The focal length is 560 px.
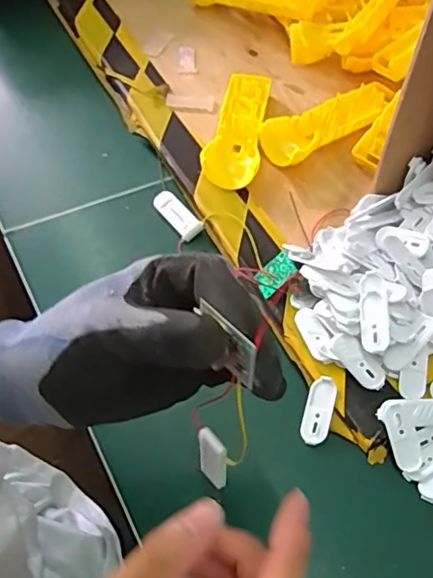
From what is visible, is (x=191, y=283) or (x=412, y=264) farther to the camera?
(x=412, y=264)

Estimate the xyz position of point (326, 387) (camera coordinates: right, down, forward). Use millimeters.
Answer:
(81, 72, 397)

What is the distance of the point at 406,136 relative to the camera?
42.6 cm

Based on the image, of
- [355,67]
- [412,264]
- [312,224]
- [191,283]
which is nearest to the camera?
[191,283]

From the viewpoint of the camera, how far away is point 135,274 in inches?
10.95

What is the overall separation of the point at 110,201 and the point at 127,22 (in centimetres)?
29.2

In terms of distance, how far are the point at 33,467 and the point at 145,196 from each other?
0.899 ft

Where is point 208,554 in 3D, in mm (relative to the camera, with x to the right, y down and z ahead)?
(-4, 116, 229)

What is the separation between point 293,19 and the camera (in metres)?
0.680

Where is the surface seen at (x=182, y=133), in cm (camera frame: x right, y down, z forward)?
(-3.0, -14.7, 59.8)

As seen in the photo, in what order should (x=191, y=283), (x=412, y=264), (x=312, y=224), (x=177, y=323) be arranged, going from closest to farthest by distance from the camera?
(x=177, y=323), (x=191, y=283), (x=412, y=264), (x=312, y=224)

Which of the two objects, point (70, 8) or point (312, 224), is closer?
point (312, 224)

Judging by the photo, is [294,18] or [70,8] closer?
[294,18]

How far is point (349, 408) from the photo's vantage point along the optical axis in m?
0.385

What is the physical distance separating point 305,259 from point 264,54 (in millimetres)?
341

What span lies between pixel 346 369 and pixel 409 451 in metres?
0.076

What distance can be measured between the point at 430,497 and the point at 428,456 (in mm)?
29

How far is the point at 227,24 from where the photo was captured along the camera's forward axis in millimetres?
733

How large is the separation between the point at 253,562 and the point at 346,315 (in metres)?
0.228

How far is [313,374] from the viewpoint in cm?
40.9

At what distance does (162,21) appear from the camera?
2.414ft

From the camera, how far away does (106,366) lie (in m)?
0.252

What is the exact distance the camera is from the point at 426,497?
0.346 metres
